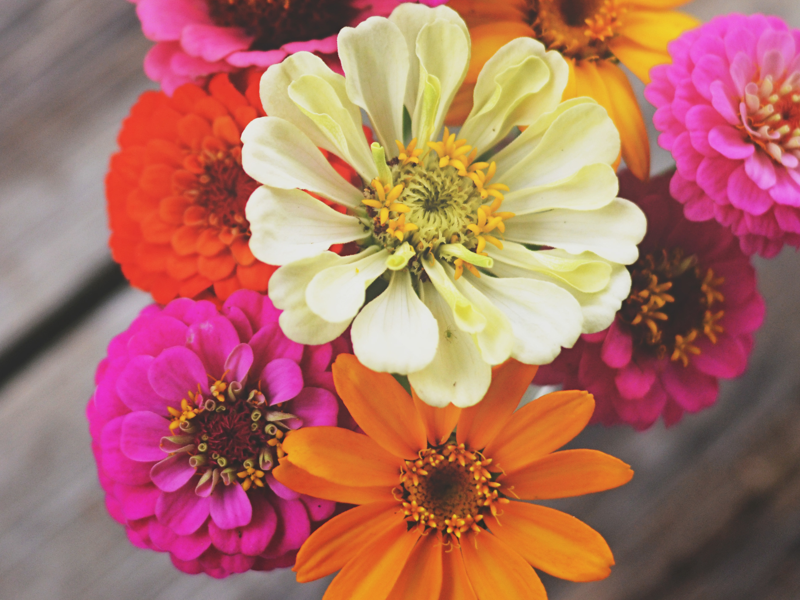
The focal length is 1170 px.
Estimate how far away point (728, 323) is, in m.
0.24
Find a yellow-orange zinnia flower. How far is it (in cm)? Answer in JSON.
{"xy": [447, 511], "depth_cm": 22.0}
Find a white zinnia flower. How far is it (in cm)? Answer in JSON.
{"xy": [439, 204], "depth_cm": 23.1}
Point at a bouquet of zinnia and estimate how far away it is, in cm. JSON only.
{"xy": [436, 220], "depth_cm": 22.9}
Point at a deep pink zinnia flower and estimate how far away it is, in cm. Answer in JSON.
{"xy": [210, 431], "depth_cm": 22.0}
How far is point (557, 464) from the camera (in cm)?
22.2
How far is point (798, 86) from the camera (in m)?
0.23
